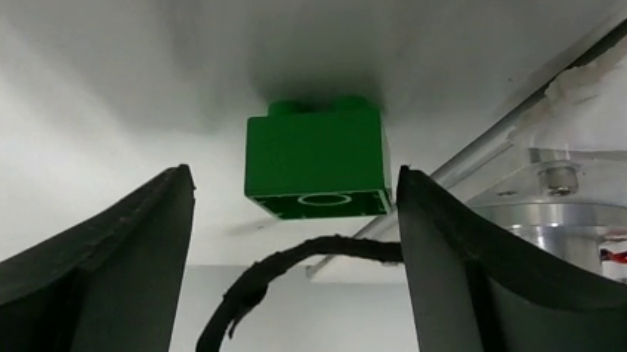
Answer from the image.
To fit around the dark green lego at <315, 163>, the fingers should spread 3.2 centimetres.
